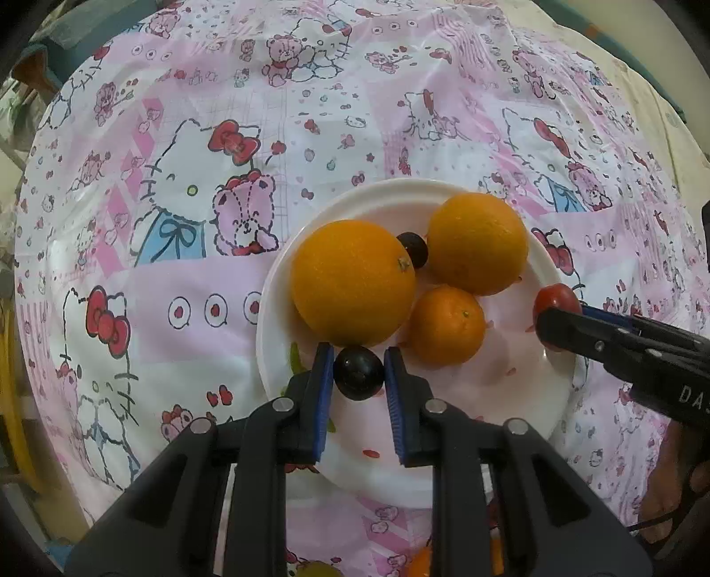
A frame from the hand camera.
Question: Based on this photo, what's the distance between the spot at pixel 554,389 and the spot at pixel 510,313? In centimetres, please.
Answer: 6.2

Question: Based on this photo, what's the distance between the spot at pixel 499,250 and the spot at pixel 240,101? In centimetres, please.
Answer: 23.6

Question: Based on this photo, what's the distance between the spot at pixel 290,125 and the spot at pixel 306,198? In centimetres, please.
Answer: 6.9

Question: For this photo, is the spot at pixel 240,101 or the spot at pixel 499,250 closer to the camera?
Answer: spot at pixel 499,250

Question: How far back from the lens is the spot at pixel 306,198? In centimetres, please.
Answer: 16.8

Question: For this image, determine the depth of the spot at pixel 554,389. In centimetres, please.
Answer: 13.2

